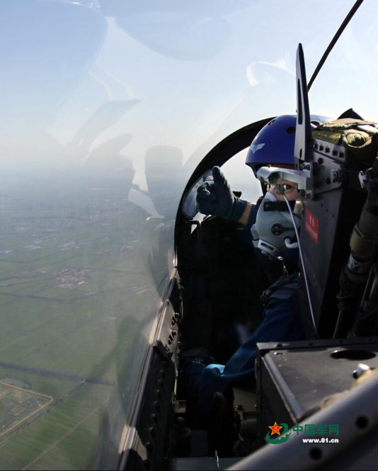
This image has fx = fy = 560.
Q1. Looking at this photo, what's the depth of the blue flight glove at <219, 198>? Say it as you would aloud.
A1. Two hundred fifteen centimetres

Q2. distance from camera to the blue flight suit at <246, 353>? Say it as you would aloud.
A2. One hundred fifty centimetres

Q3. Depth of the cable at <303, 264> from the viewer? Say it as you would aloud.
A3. One hundred forty-five centimetres

